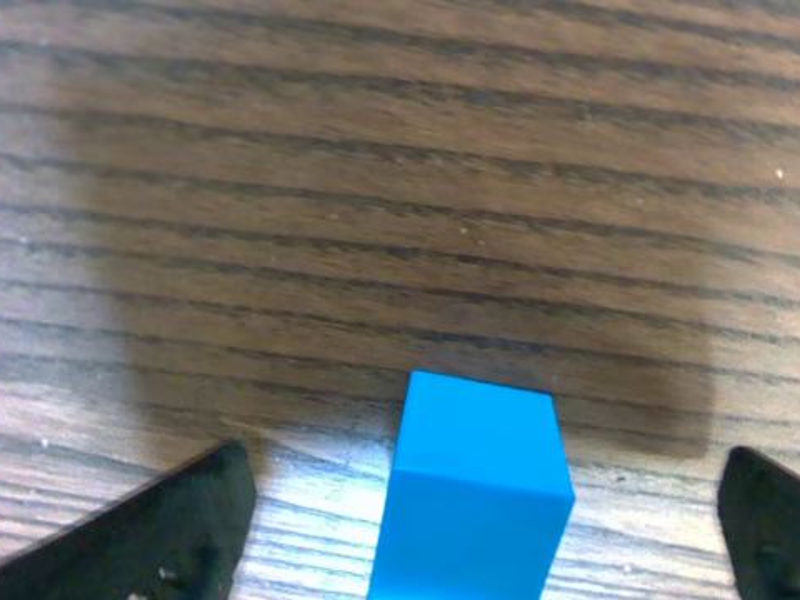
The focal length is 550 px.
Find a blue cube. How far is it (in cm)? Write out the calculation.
Pixel: (479, 502)
Edges: (390, 483), (567, 517)
Size in the image = sqrt((567 - 390)^2 + (517 - 483)^2) = 180 px
True size: about 2.6 cm
Distance from the camera = focal length * true size / size in the image = 550 * 2.6 / 180 = 7.9 cm
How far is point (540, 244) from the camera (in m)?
0.094
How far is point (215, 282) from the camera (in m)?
0.094
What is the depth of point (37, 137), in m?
0.085
